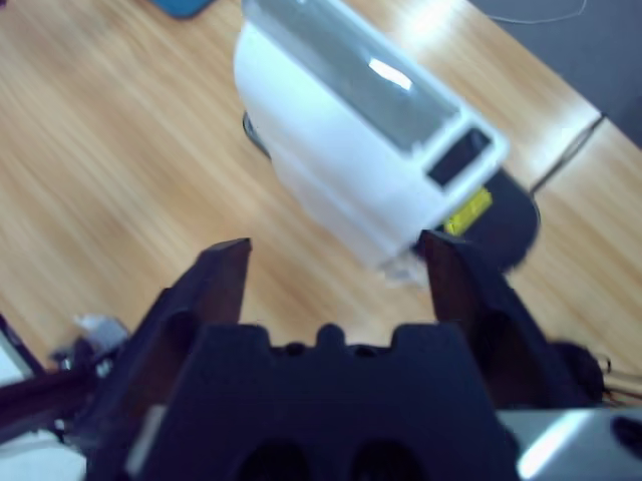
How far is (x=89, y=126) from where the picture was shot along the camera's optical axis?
408mm

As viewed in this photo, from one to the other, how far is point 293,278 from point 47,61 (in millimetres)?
490

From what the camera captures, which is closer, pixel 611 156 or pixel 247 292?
pixel 247 292

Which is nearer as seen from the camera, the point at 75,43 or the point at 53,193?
the point at 53,193

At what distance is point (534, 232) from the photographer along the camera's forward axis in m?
0.233

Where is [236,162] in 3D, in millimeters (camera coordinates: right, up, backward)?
(-128, 126, -408)

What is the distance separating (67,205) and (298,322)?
0.345 metres

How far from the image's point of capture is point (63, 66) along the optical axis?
42.0 cm

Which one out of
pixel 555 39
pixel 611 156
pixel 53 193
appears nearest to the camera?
pixel 53 193

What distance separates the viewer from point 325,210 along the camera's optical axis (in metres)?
0.325

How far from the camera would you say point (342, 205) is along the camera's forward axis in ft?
0.870

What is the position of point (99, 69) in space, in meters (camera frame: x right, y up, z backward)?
(-0.332, 0.268, -0.421)

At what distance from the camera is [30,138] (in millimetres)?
403

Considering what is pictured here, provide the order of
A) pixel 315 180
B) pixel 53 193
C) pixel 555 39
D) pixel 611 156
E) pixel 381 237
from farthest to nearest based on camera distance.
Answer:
1. pixel 555 39
2. pixel 611 156
3. pixel 53 193
4. pixel 315 180
5. pixel 381 237

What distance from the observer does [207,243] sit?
391 millimetres

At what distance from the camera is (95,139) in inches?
15.98

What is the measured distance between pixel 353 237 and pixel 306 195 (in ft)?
0.237

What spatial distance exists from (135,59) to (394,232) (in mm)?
468

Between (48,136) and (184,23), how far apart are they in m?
0.253

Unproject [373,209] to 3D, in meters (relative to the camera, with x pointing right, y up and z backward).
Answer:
(0.034, 0.034, -0.226)

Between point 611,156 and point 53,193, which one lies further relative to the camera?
point 611,156

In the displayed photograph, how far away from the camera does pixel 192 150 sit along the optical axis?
16.07 inches

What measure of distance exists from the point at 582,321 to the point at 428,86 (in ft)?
1.284
